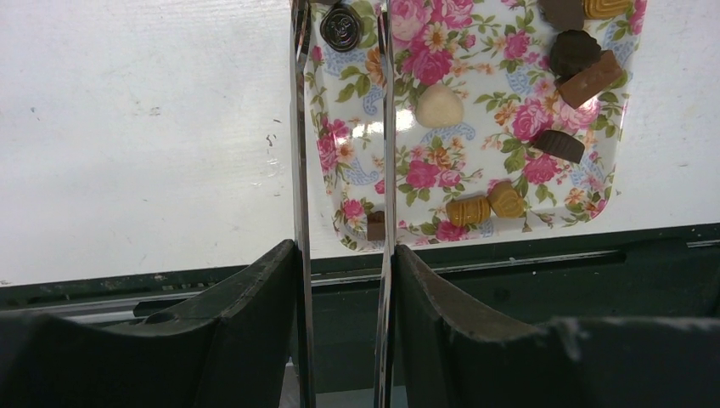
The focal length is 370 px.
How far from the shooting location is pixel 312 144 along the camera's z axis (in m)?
0.27

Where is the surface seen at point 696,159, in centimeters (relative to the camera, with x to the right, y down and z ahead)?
(26.5, -3.8, 28.4)

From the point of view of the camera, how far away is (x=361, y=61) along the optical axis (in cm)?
24.6

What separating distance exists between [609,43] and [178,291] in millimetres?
399

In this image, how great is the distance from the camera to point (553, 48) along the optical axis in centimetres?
22.9

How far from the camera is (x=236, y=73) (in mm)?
252

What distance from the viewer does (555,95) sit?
0.843 ft

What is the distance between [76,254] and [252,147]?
0.19 m

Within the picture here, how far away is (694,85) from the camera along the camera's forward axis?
0.26 metres

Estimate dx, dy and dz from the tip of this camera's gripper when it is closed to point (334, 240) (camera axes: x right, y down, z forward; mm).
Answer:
(-14, 10, 164)

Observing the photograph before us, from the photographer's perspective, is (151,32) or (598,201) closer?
(151,32)

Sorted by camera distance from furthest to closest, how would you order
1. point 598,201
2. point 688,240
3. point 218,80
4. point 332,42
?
1. point 688,240
2. point 598,201
3. point 218,80
4. point 332,42

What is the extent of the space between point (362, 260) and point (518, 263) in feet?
0.47

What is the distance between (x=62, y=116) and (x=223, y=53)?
0.13m

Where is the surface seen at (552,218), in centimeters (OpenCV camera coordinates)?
(15.6, 0.8, 29.3)

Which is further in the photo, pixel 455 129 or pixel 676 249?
pixel 676 249

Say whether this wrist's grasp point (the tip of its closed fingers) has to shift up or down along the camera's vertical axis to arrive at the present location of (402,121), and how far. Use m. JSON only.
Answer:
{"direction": "up", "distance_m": 0.080}

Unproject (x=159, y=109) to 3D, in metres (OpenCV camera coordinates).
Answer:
(-0.143, -0.071, 0.262)

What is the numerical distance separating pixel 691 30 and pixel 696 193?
0.431ft

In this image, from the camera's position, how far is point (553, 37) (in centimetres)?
23.9

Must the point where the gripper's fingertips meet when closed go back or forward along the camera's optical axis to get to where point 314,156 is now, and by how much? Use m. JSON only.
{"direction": "forward", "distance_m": 0.129}

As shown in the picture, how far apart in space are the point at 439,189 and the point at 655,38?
0.17 meters

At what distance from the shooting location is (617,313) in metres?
0.35

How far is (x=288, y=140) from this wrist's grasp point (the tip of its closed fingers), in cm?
14.9

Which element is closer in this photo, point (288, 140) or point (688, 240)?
point (288, 140)

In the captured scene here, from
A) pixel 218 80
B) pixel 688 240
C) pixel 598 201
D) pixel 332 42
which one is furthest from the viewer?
pixel 688 240

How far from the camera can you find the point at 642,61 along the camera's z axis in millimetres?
251
